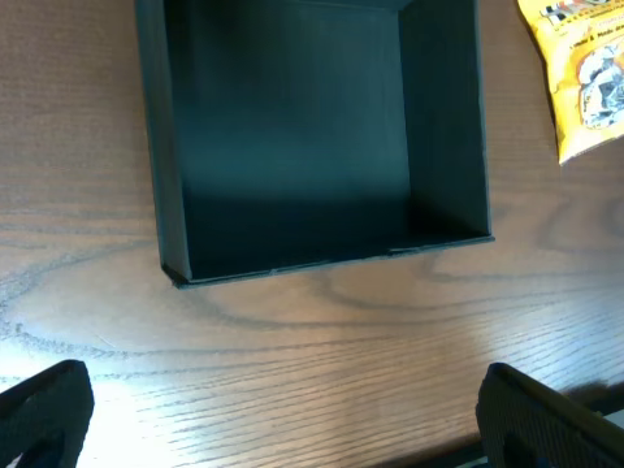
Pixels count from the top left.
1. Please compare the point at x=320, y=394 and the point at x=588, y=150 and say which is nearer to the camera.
The point at x=320, y=394.
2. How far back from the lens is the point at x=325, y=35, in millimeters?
Roughly 310mm.
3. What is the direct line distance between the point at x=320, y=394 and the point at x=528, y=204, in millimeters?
Roughly 258mm.
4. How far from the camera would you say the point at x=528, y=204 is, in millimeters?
Roughly 404mm.
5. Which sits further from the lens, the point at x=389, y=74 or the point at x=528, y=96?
The point at x=528, y=96.
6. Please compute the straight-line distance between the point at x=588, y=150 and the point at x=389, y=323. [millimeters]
Roughly 270mm.
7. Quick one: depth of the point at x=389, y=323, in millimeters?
Roughly 343mm.
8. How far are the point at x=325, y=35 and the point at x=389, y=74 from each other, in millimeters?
Roughly 60mm.
